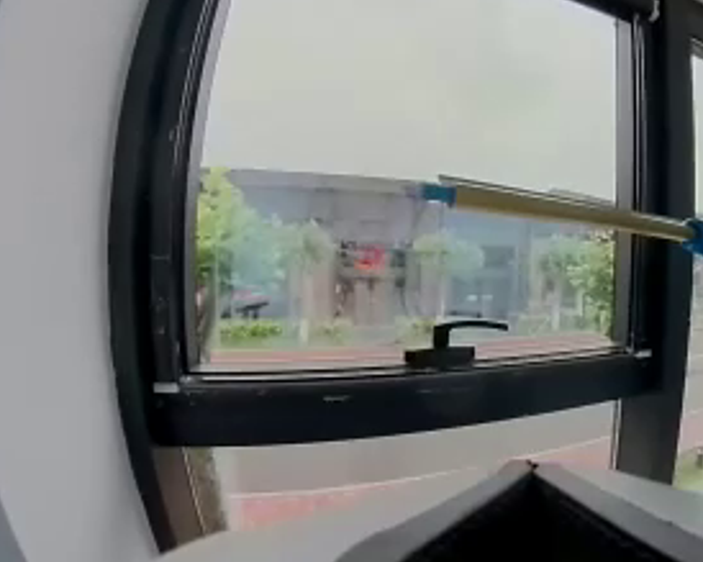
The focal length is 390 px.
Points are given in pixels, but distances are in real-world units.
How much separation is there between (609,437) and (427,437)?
40.8 centimetres

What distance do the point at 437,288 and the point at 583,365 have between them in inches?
11.43

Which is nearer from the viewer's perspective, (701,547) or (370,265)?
(701,547)

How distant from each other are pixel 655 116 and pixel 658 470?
0.733 meters

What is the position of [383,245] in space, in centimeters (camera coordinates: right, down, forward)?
(4.9, -5.8, 63.4)

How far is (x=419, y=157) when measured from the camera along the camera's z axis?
627mm

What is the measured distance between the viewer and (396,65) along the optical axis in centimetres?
61.5

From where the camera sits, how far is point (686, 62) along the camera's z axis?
1.624 feet

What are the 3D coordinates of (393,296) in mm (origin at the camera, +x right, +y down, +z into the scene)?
(67, 25, 640)

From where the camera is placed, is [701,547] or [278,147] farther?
[278,147]

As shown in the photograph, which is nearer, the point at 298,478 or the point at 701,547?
the point at 701,547

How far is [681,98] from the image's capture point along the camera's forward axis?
502 mm

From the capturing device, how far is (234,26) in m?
0.596

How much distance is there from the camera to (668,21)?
1.602 feet

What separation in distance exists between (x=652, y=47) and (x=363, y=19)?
0.558 metres

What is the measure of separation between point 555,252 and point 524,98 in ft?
0.980

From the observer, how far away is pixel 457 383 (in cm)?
56.4

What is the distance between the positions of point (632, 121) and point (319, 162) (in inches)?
23.02

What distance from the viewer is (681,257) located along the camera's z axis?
1.729 ft

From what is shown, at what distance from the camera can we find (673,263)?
1.734 feet

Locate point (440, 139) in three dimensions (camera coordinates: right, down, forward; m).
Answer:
(0.136, -0.239, 0.625)
